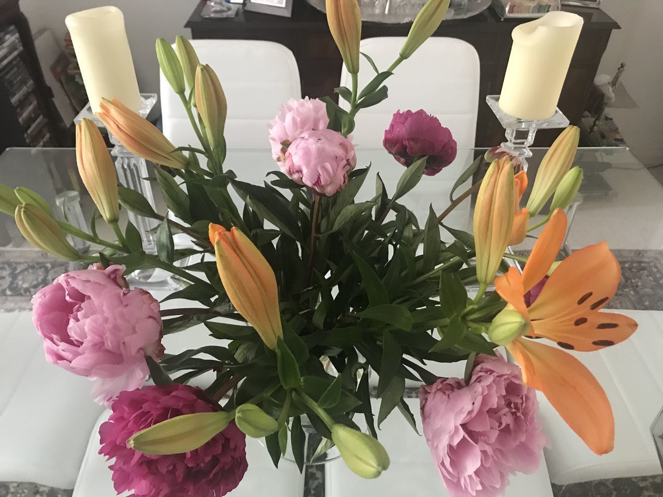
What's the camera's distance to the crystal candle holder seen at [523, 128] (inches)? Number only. 39.5
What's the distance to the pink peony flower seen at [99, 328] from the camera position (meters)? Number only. 0.560
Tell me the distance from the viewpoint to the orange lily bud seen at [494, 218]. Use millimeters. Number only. 541
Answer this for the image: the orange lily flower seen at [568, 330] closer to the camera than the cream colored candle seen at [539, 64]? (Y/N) Y
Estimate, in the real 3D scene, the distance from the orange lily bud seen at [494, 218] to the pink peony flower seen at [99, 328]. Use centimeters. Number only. 30.3
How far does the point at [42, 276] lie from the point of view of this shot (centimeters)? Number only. 109.7
